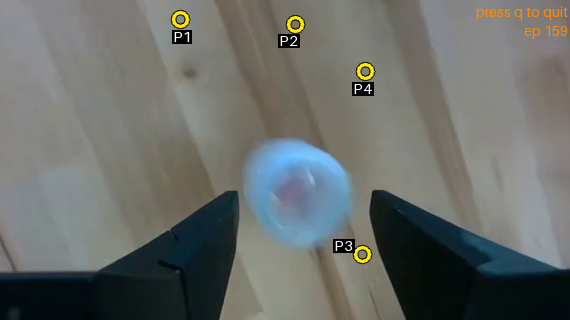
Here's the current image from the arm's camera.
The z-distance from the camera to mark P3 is 0.162 metres.
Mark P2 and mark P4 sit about 0.041 metres from each other.
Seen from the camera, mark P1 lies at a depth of 0.141 metres.
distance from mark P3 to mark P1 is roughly 0.145 metres
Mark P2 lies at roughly 0.149 metres from the camera.
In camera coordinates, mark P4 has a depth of 0.155 metres.
